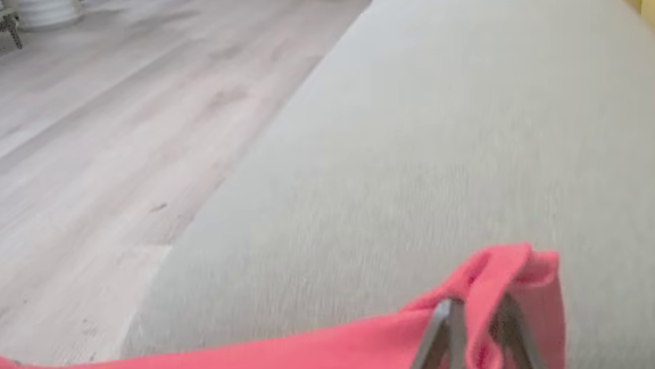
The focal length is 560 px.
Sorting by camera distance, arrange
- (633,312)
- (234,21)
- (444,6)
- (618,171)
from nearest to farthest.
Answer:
(633,312)
(618,171)
(444,6)
(234,21)

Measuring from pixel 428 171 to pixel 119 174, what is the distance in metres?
1.176

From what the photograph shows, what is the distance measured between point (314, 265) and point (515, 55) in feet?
1.541

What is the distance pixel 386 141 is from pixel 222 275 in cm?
20.5

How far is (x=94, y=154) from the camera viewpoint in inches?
64.81

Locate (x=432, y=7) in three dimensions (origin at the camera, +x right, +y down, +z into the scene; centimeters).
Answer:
(18.6, -31.0, 102.3)

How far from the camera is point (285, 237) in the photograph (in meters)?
0.441

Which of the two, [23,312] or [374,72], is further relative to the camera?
[23,312]

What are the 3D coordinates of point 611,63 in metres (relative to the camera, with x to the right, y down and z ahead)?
(0.357, -0.160, 0.681)

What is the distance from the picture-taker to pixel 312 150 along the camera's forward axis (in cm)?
56.5

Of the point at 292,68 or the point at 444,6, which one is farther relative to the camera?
the point at 292,68

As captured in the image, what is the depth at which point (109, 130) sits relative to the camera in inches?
70.43

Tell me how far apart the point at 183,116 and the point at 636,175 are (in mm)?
1547

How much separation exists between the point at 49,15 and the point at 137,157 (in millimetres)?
1874

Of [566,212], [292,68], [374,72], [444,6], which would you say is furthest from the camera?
[292,68]

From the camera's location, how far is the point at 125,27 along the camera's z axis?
3000 millimetres

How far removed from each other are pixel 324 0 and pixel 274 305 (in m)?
2.924

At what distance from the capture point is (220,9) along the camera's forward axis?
3147mm

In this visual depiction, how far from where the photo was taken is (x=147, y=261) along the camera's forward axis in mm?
1143

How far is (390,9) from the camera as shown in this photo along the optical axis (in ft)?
3.528

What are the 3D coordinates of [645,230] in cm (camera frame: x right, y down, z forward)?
(22.6, 3.0, 36.5)

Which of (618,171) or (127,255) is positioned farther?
(127,255)

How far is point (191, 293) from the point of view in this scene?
1.377 feet
